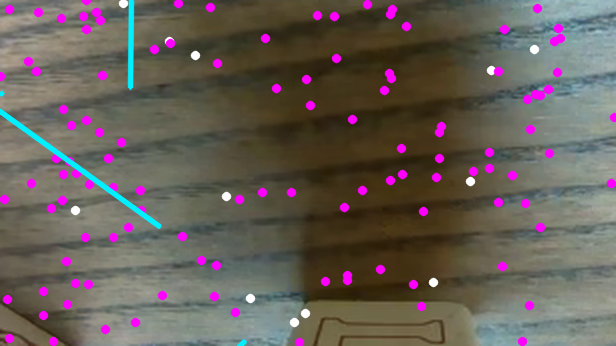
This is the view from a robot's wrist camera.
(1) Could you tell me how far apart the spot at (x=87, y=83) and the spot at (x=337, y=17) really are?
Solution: about 4.3 cm
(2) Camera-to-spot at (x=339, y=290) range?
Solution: about 11.4 cm
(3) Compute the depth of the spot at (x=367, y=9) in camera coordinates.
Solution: about 10.2 cm
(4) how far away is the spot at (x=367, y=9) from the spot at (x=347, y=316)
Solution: about 5.0 cm
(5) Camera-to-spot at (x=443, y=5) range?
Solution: about 10.0 cm
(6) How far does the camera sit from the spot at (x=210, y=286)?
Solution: about 11.7 cm
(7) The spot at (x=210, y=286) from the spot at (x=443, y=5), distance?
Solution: about 6.2 cm
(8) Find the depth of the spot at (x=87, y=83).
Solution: about 11.3 cm
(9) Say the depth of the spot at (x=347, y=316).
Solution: about 10.8 cm
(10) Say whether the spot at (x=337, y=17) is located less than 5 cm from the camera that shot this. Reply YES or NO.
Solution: NO
